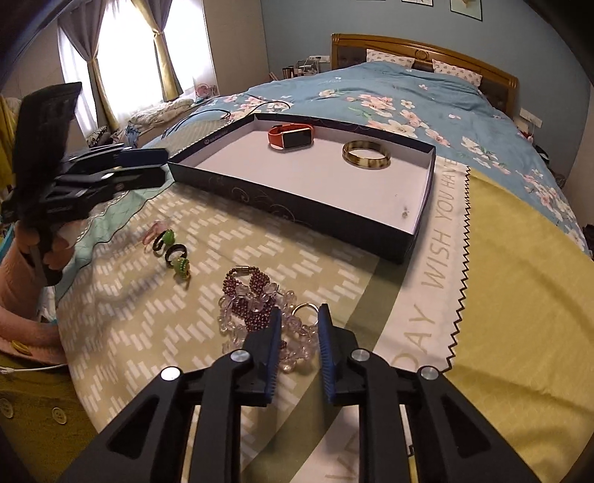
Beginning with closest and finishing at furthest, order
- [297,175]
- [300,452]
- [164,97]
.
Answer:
1. [300,452]
2. [297,175]
3. [164,97]

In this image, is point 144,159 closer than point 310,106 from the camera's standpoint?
Yes

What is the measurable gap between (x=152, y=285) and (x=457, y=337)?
0.239m

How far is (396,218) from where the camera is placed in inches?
7.54

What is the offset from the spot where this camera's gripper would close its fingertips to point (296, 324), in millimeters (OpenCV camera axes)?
(-2, 5, 9)

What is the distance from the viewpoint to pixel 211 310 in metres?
0.150

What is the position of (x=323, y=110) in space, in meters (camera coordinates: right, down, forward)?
(0.068, -0.398, 0.527)

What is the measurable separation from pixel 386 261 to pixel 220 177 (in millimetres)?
169

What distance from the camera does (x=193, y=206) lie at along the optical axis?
0.227 metres

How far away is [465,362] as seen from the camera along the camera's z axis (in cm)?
10.6

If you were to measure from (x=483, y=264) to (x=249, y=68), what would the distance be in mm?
2967

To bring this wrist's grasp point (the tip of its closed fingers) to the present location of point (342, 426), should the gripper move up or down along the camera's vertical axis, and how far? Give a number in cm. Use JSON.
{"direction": "down", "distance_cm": 5.5}

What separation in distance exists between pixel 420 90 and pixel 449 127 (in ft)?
2.176

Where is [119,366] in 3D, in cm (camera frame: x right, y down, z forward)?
(-13.7, 8.3, 11.9)

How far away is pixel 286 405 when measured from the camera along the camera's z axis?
0.356 feet

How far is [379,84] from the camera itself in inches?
31.91

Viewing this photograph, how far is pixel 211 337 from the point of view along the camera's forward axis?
137mm

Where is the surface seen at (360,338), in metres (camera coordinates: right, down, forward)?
(0.038, 0.050, 0.130)

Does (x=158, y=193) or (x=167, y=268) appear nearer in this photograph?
(x=167, y=268)

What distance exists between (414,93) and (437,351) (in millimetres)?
1274

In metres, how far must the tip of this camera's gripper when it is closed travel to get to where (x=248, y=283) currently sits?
0.052

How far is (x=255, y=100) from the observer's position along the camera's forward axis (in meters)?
0.897

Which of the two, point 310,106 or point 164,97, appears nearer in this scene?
point 310,106

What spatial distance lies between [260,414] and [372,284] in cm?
11.2

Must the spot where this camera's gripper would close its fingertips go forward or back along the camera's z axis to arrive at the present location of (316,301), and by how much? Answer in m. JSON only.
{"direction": "forward", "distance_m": 0.020}

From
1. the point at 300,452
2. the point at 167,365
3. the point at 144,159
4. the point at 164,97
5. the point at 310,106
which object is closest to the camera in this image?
the point at 300,452

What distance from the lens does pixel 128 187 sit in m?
0.131
